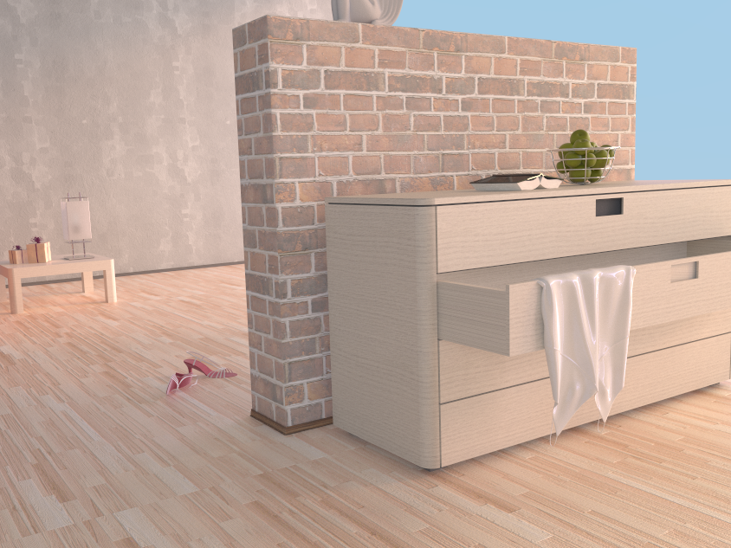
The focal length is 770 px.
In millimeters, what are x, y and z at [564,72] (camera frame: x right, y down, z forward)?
(629, -639, 2454)

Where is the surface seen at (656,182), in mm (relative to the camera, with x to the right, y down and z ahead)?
(839, -265, 2244)

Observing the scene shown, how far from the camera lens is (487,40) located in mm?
2261

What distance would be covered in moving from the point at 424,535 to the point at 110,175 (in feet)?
14.5

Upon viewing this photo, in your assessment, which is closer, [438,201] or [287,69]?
[438,201]

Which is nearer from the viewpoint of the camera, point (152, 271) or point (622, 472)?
point (622, 472)

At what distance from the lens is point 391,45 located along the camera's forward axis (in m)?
2.07

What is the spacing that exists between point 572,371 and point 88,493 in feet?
3.49

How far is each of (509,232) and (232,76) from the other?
14.4 ft

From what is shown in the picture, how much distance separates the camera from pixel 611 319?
1643mm

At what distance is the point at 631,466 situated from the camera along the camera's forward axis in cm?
173

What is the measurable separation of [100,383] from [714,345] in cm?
193

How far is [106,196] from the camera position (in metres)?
5.26

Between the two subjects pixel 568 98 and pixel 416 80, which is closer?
pixel 416 80

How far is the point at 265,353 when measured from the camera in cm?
205

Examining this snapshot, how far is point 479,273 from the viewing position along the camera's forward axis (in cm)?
190

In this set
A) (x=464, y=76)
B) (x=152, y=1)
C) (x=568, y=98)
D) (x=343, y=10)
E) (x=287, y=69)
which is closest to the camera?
(x=287, y=69)

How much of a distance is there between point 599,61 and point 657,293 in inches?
43.5

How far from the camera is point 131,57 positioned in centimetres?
527

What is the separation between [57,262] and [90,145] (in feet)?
4.40

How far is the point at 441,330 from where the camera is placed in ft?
5.42

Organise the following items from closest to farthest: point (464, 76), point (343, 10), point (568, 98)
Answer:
point (343, 10) < point (464, 76) < point (568, 98)

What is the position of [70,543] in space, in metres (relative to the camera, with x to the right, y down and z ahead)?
(-0.55, 0.51, 1.43)
